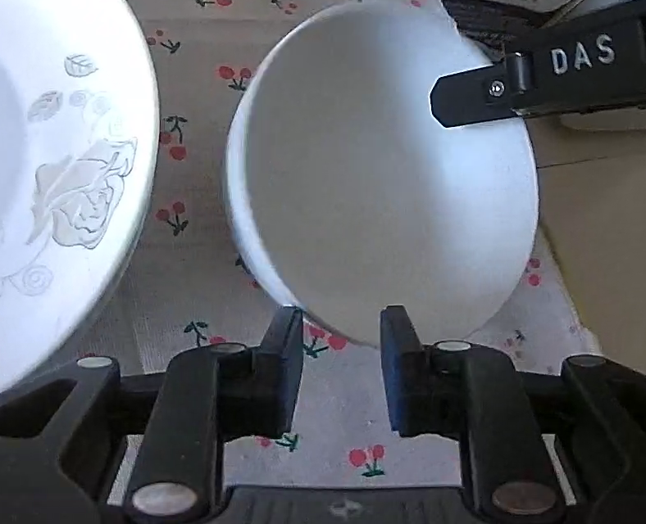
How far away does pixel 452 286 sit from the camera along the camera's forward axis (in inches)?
7.93

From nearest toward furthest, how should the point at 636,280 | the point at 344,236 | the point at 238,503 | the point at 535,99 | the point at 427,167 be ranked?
the point at 238,503 < the point at 535,99 < the point at 344,236 < the point at 427,167 < the point at 636,280

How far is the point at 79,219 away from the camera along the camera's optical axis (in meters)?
0.160

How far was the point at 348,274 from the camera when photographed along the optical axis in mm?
183

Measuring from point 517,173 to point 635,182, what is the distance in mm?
826

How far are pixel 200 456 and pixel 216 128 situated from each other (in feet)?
0.569

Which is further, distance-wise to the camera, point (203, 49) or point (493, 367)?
point (203, 49)

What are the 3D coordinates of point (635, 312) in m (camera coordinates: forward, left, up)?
(0.807, -0.452, -0.085)

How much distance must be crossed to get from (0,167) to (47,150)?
1.6cm

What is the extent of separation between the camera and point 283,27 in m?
0.258

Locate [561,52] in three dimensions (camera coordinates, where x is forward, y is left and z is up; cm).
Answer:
(12.5, -5.4, 4.6)

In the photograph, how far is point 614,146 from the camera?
2.963 ft

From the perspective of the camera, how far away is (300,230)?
7.00 inches

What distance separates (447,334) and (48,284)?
12.0 centimetres

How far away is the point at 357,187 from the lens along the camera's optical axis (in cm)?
19.5

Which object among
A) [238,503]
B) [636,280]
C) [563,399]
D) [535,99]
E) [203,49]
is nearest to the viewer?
[238,503]

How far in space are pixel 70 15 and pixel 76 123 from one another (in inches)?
1.47

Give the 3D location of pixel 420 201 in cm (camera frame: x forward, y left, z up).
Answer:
(20.7, -3.3, 2.0)

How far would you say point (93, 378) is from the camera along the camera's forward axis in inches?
3.56

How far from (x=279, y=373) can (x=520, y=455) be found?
4.7 cm

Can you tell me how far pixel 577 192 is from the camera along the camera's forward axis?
0.821m

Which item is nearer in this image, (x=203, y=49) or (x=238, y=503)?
(x=238, y=503)

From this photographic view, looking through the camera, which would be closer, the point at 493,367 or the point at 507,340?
the point at 493,367
